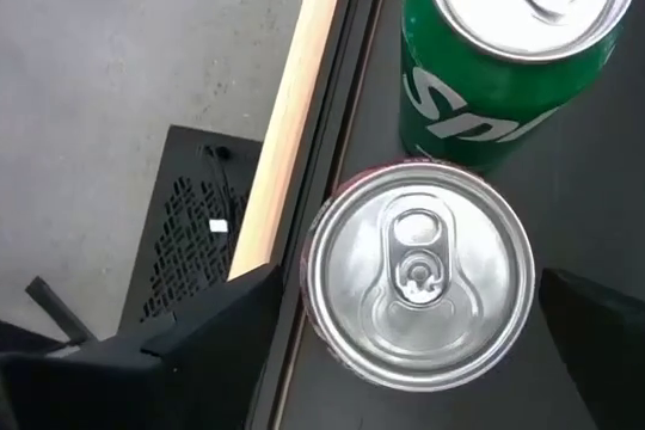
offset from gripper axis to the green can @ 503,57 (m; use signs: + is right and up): (+0.02, +0.06)
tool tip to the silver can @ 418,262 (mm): 28
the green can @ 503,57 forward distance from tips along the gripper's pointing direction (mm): 7
